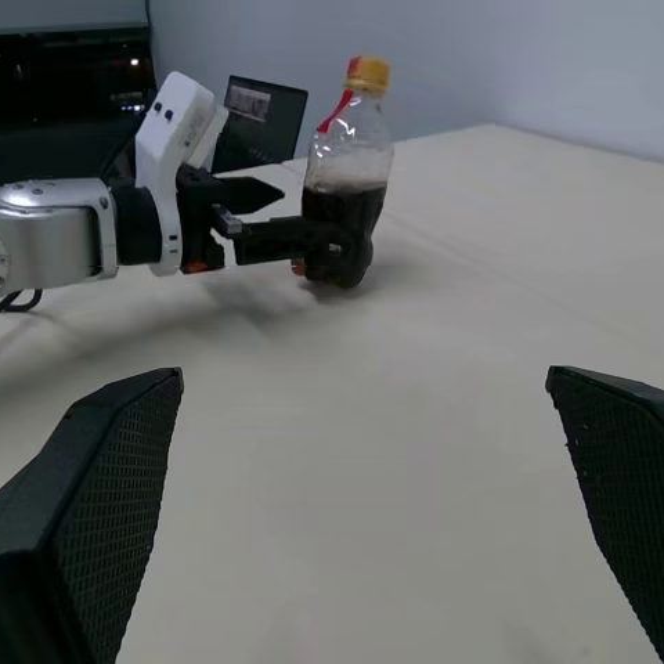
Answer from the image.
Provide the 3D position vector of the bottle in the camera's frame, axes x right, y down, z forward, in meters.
(0.030, -0.124, 0.365)

